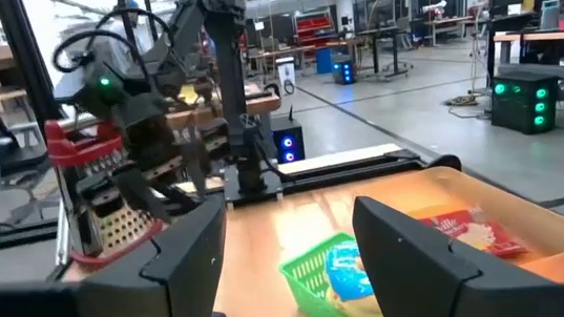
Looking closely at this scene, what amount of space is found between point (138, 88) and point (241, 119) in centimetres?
26.9

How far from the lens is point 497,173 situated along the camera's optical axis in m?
2.44

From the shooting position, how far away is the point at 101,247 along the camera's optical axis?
562 mm

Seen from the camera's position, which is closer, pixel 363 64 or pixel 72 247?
pixel 72 247

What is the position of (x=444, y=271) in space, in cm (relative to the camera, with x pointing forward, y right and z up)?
(6.4, 3.0, -2.1)

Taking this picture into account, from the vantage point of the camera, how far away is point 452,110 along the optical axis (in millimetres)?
3942

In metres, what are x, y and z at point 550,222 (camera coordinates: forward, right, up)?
(0.428, 0.323, -0.076)

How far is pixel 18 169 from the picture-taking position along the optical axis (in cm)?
245.0

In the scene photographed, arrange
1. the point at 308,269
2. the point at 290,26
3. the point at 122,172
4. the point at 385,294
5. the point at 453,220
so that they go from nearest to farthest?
1. the point at 385,294
2. the point at 122,172
3. the point at 308,269
4. the point at 453,220
5. the point at 290,26

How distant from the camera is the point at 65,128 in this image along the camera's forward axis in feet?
1.70

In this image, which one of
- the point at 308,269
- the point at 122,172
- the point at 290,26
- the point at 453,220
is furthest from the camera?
the point at 290,26

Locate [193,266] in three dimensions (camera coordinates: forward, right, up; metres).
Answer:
(0.072, -0.019, -0.023)

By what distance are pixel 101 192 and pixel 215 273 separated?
0.35 meters

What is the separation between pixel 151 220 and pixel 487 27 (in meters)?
3.80

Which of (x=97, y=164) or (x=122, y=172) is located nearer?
(x=122, y=172)

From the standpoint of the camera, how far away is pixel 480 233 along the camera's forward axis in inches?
19.18

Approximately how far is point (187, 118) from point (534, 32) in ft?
9.68

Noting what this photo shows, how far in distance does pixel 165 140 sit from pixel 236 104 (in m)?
0.27

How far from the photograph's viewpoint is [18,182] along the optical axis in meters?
2.46

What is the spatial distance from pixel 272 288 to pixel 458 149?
2883 mm

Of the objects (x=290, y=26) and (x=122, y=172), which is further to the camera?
(x=290, y=26)

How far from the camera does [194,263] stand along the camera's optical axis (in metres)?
0.07

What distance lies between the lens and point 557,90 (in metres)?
2.91
